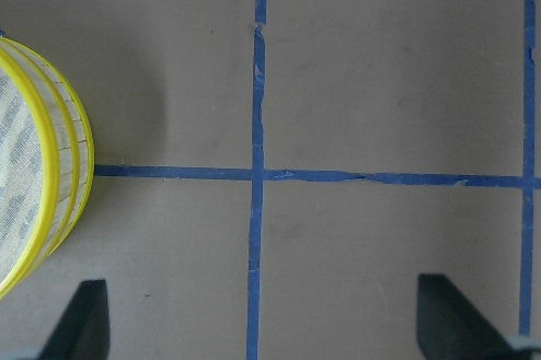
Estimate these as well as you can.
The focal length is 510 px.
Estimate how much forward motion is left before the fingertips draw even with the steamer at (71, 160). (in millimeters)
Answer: The fingertips would come level with the steamer at (71, 160) after a forward move of 216 millimeters.
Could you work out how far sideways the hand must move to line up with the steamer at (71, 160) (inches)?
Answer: To line the gripper up with the steamer at (71, 160), it needs to move 4.8 inches to the left.
